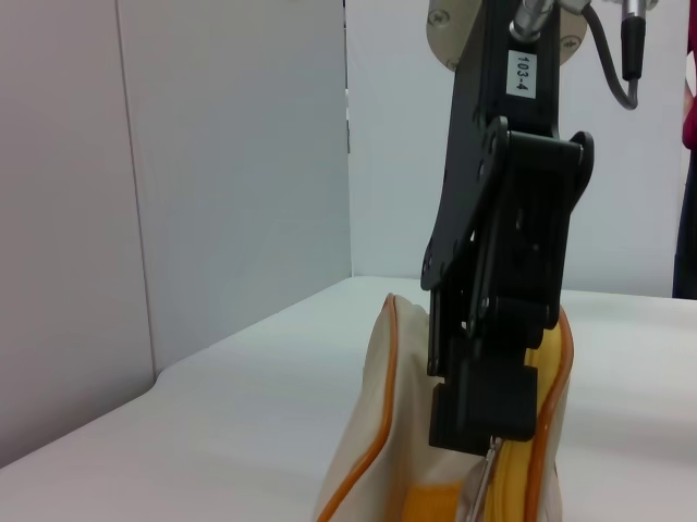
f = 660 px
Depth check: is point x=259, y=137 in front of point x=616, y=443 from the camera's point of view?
No
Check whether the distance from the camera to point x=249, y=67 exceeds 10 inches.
Yes
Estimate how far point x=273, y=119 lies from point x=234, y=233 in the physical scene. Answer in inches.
Approx. 5.8 inches
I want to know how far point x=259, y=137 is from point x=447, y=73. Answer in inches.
Approx. 10.9 inches
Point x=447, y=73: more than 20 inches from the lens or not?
Yes
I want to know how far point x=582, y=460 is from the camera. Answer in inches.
Approx. 15.9 inches
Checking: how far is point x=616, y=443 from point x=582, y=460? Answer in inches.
Approx. 1.4 inches
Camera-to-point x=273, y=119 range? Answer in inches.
Approx. 28.9 inches
